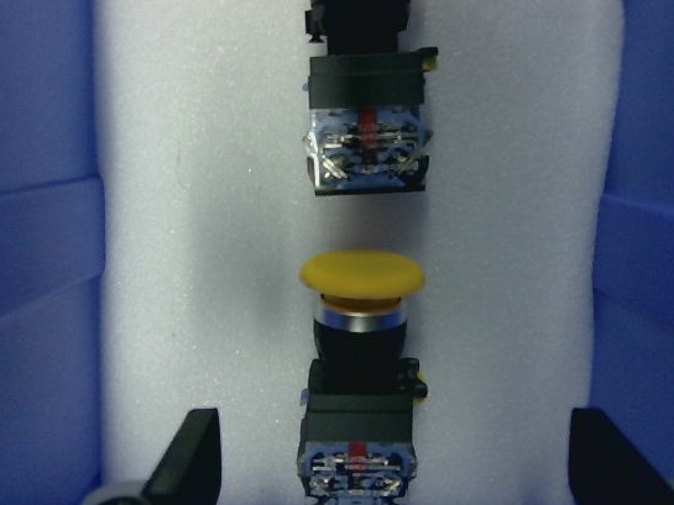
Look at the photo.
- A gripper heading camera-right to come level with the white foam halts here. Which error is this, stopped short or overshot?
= overshot
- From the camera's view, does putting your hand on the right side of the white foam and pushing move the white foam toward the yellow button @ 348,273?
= no
